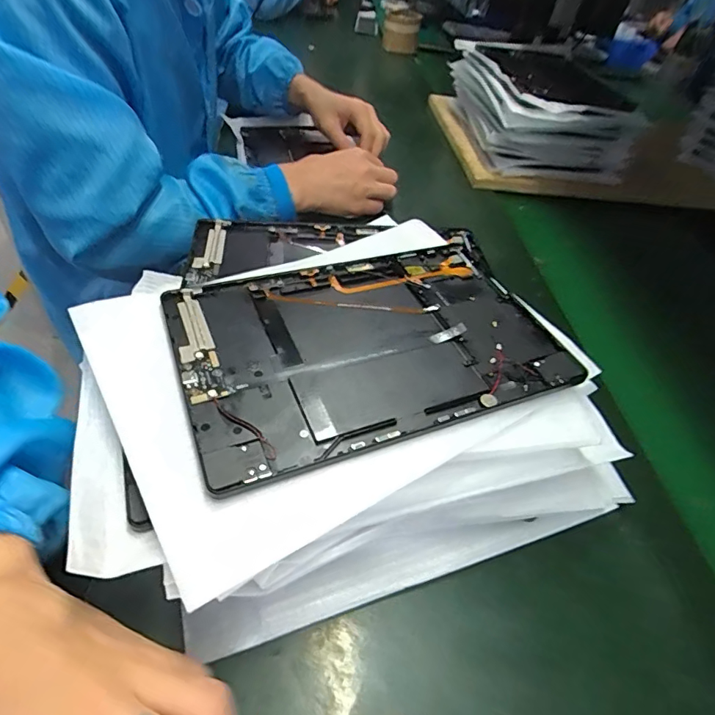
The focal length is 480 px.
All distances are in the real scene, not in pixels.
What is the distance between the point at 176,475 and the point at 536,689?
0.732 feet

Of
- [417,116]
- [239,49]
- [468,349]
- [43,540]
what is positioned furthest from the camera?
[417,116]

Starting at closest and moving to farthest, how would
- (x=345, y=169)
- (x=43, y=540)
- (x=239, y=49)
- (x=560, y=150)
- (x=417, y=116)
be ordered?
(x=43, y=540) < (x=345, y=169) < (x=560, y=150) < (x=239, y=49) < (x=417, y=116)

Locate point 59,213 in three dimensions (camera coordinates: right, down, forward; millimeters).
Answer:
(-253, -122, 406)

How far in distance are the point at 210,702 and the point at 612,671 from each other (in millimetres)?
214

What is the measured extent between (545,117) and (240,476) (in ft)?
1.683

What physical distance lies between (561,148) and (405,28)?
0.426m

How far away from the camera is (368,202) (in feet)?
1.813

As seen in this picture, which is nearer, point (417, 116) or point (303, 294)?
point (303, 294)

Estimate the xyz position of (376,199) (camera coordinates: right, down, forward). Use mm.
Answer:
(22, -182, 551)

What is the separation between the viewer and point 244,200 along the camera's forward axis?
47.2 cm

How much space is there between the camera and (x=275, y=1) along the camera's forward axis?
0.976 metres

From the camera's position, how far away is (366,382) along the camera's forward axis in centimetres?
28.1

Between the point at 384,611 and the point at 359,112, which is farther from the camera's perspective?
the point at 359,112

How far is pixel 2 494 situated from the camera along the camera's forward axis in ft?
0.791

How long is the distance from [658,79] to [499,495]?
0.923 m

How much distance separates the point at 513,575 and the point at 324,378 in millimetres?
168

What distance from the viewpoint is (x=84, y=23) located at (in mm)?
344

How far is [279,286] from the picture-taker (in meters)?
0.332

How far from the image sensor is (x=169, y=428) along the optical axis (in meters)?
0.249

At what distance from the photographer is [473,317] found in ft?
1.070

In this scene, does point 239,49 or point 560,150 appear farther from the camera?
point 239,49

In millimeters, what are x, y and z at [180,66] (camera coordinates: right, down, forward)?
(-170, -279, 459)
